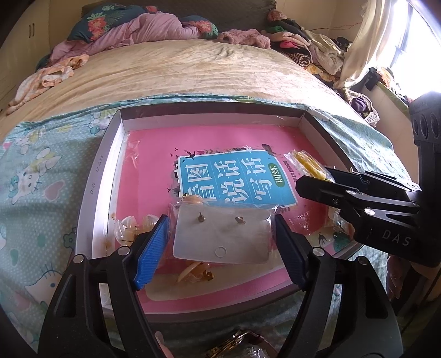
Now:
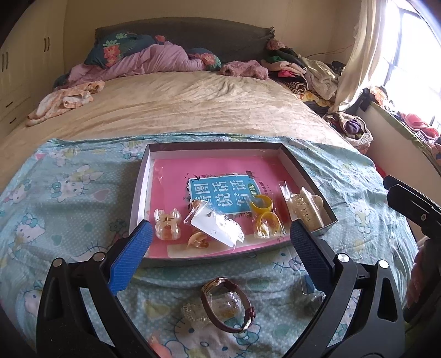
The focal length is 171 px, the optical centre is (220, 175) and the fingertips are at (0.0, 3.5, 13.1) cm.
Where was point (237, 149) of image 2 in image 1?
[246, 114]
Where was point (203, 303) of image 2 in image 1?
out of view
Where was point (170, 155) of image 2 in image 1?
[151, 124]
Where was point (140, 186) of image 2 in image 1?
[101, 172]
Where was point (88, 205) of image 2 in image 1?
[39, 206]
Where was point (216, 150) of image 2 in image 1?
[217, 114]
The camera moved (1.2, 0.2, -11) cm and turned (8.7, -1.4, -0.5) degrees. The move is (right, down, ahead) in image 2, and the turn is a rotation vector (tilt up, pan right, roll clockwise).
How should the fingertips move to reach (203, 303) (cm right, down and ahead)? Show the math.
In image 1: out of view, so can't triangulate
Depth by eye: about 14.3 cm
Right of the camera: about -1.8 cm
Down from the camera: about 13.5 cm
Offset = (right, down, depth) - fingertips = (-1.8, 13.5, 14.3) - (0.0, 3.5, 13.1) = (-1.8, 10.0, 1.2) cm
Would the fingertips close on that exact spot? no
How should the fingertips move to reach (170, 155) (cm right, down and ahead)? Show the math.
In image 1: (151, 124)
Lens distortion: too large to triangulate
Depth by eye: about 33.4 cm
Right of the camera: about -10.1 cm
Down from the camera: about -4.1 cm
Offset = (right, down, depth) - fingertips = (-10.1, -4.1, 33.4) - (0.0, 3.5, 13.1) = (-10.1, -7.6, 20.3) cm
Would the fingertips close on that exact spot? no
